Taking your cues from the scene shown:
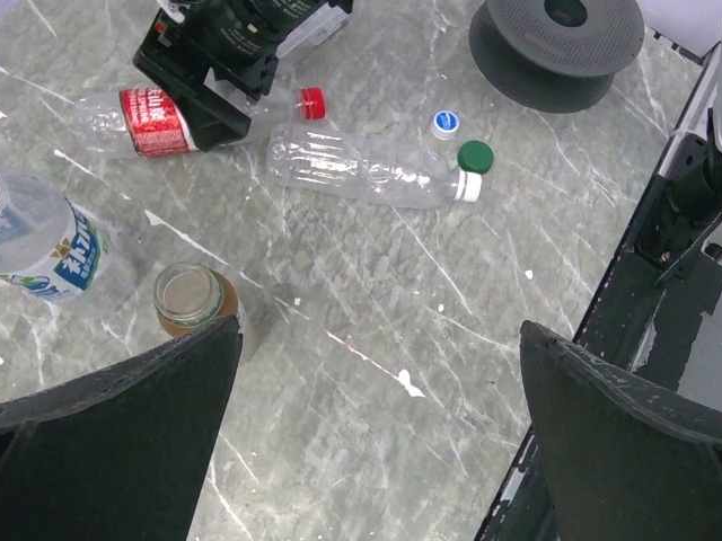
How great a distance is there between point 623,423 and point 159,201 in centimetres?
49.7

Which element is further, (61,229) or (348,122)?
(348,122)

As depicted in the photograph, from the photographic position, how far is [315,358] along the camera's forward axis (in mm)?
463

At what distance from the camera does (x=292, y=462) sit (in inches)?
16.98

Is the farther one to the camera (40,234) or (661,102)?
(661,102)

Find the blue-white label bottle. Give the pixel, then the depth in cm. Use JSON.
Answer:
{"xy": [24, 231], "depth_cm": 32.0}

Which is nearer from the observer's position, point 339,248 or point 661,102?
point 339,248

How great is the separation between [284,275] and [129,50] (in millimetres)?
316

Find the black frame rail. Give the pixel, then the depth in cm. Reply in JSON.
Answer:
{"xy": [643, 259], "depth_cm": 52.8}

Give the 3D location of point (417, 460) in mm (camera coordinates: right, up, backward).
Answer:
(53, -174, -440)

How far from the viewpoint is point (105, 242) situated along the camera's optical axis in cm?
39.6

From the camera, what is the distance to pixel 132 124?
1.517 ft

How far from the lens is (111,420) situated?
0.281 ft

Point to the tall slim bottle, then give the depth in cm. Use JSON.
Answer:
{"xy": [367, 169], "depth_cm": 51.0}

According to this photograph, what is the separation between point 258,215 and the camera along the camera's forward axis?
506mm

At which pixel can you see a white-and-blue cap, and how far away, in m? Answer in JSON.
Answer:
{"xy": [443, 123], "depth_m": 0.551}

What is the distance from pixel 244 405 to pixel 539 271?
0.33 metres

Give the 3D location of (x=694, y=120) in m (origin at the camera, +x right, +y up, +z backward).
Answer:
(0.441, 0.199, -0.607)

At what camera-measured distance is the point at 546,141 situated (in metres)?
0.57

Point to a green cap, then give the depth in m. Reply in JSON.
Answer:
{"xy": [474, 156], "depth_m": 0.544}

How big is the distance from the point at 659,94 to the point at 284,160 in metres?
0.51

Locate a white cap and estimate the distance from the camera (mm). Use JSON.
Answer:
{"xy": [468, 186], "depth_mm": 497}

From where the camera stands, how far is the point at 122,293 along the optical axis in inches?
17.69
